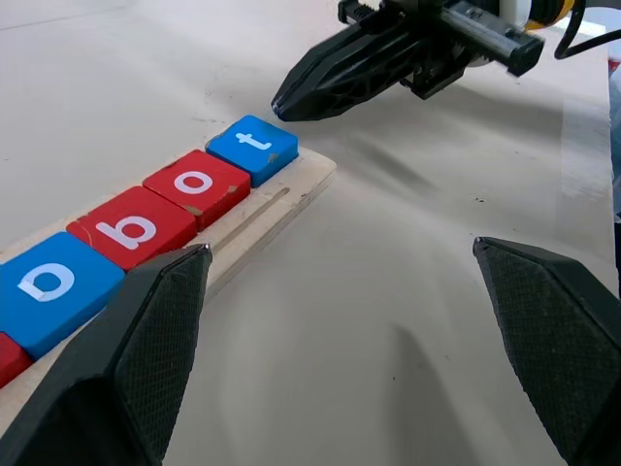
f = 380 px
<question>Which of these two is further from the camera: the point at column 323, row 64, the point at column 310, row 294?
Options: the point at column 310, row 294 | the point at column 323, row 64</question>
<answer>the point at column 323, row 64</answer>
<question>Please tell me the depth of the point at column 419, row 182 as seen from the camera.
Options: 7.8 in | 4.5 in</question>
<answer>7.8 in</answer>
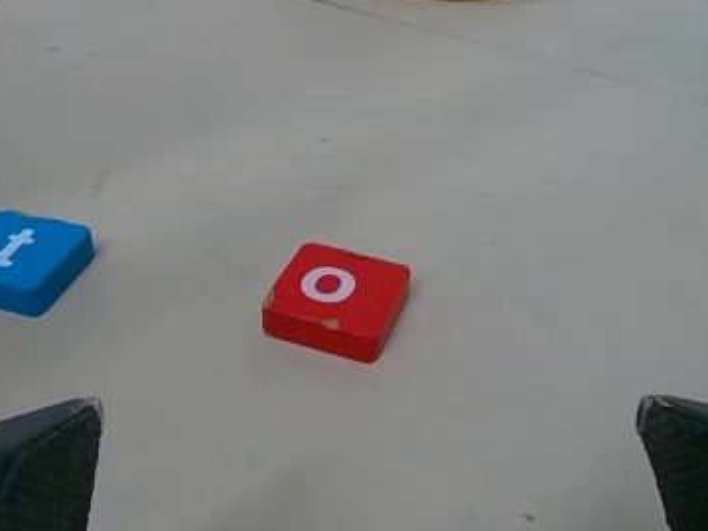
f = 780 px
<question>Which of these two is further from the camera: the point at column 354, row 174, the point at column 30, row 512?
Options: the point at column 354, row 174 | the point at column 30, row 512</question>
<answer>the point at column 354, row 174</answer>
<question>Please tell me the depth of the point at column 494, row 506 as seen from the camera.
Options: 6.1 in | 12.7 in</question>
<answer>6.1 in</answer>
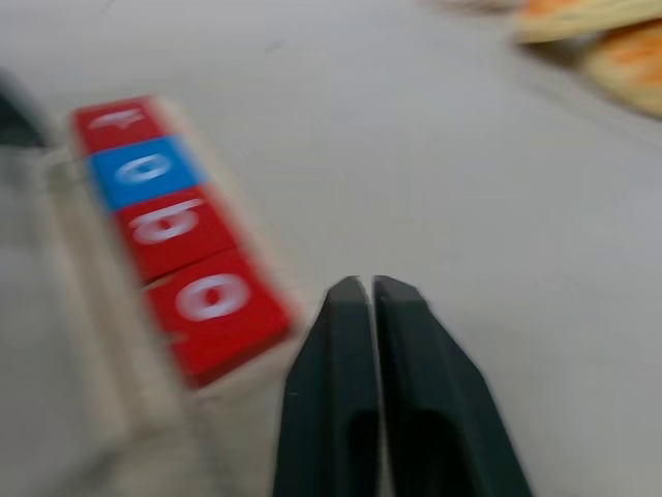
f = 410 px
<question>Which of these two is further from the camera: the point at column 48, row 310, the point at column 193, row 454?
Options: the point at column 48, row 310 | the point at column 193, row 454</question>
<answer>the point at column 48, row 310</answer>
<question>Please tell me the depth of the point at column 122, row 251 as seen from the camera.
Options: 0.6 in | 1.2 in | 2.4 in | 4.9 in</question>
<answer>4.9 in</answer>
